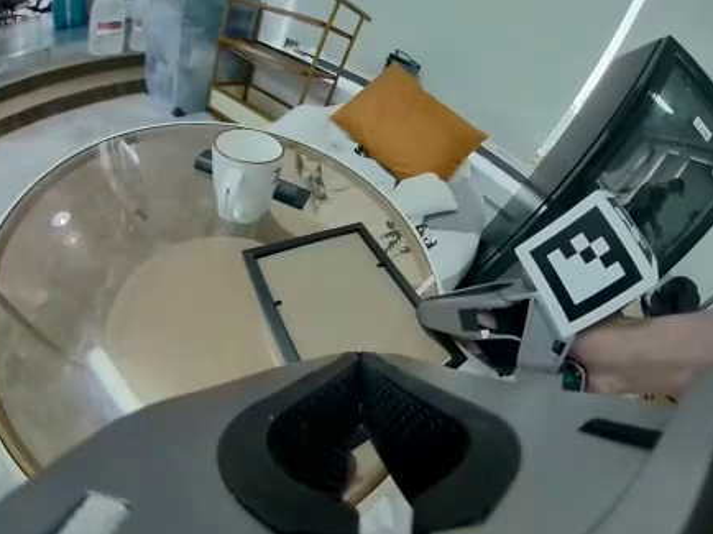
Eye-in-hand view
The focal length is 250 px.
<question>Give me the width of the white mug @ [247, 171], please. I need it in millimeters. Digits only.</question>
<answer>66</answer>
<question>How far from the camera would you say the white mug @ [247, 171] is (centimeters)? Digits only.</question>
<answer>23</answer>
